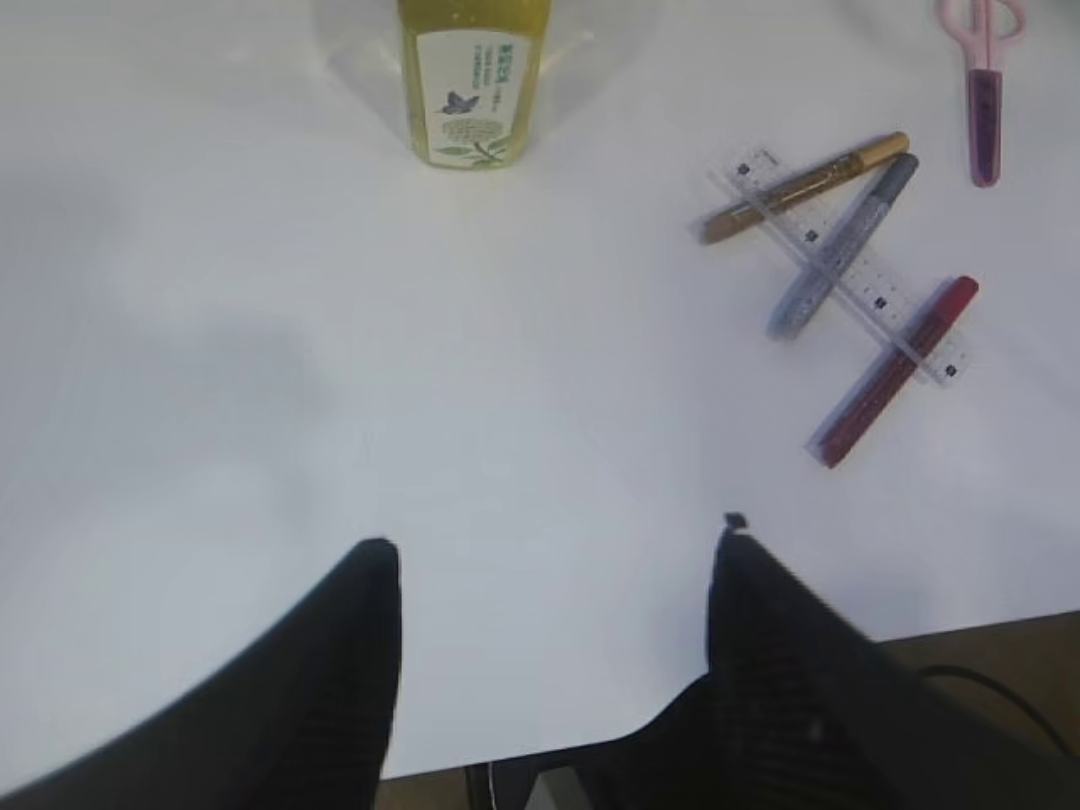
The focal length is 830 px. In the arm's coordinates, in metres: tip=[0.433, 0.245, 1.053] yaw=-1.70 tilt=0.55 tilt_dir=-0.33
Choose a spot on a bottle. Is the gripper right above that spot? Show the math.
Bottle: at (469, 51)
Spot straight below the gripper: (473, 542)
Error right in the image ≈ -0.010 m
Error up in the image ≈ 0.187 m
Image right, in the arm's axes = (cos(yaw), sin(yaw)) = (cos(-1.70), sin(-1.70)) = (-0.129, -0.992)
Image up, in the arm's axes = (-sin(yaw), cos(yaw)) = (0.992, -0.129)
Move = error right · image right + error up · image up = -0.010 · (-0.129, -0.992) + 0.187 · (0.992, -0.129) = (0.187, -0.014) m
Goal = tip + move = (0.433, 0.245) + (0.187, -0.014) = (0.620, 0.231) m
Distance to move = √(0.187² + (-0.014)²) = 0.188 m
Lined up (within 0.02 m)? 0.188 ≥ 0.02, so no
